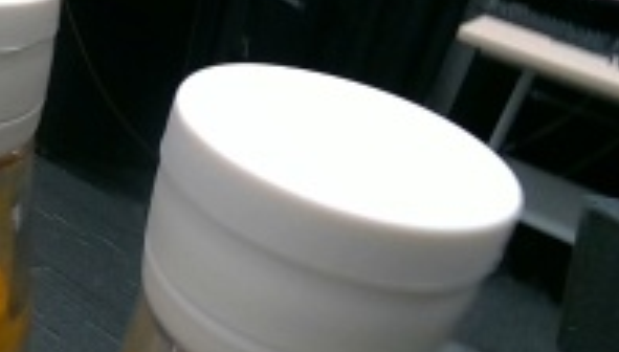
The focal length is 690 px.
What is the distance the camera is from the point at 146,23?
1.377 metres

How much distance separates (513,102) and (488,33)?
0.317 m

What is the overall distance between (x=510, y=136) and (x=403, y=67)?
0.356 metres

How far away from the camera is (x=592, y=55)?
5.452ft

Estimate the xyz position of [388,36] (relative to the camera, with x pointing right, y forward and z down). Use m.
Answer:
(0.217, 2.070, -0.408)

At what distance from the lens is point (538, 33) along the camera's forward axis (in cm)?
175.6

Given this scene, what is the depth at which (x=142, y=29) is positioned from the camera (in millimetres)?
1382

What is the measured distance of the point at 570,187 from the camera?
1.880 m

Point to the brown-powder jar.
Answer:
[300,271]

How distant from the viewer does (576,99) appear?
192.2 centimetres

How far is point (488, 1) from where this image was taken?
2043 millimetres

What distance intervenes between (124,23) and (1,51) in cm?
131.4

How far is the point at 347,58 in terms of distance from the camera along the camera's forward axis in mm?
2083

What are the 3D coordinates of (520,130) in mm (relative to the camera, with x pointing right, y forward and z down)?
(555, 1995, -124)
